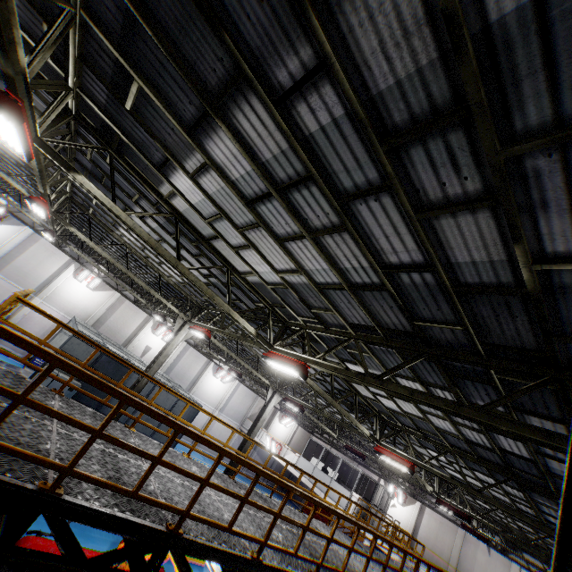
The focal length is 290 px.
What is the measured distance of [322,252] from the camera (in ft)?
17.0

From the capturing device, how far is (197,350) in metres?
31.0

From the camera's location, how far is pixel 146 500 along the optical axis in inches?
166

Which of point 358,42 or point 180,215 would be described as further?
point 180,215

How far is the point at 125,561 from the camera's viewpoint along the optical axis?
320 inches

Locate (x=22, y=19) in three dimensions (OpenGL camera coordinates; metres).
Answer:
(-4.30, 4.36, -4.67)

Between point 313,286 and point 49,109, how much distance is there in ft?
20.1

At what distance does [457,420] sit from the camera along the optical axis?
8.34 meters

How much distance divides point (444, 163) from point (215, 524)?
6.33 meters

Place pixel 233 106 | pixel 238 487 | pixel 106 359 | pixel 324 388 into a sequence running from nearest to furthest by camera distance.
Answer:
pixel 233 106 → pixel 238 487 → pixel 324 388 → pixel 106 359

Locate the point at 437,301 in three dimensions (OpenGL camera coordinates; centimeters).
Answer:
(244, -25, -461)

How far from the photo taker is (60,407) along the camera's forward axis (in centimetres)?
611

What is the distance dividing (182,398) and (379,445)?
29.5 feet

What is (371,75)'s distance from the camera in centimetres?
261

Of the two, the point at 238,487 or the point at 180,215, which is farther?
the point at 238,487

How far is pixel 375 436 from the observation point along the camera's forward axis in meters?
12.7

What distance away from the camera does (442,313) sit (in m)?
4.77

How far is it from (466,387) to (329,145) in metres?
6.08

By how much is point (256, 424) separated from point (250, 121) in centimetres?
1758

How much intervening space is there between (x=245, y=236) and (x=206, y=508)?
591 centimetres

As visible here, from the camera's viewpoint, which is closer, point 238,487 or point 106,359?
point 238,487

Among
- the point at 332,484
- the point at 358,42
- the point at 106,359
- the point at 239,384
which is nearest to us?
the point at 358,42

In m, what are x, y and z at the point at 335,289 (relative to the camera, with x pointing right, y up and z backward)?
(1.03, -0.07, -5.95)
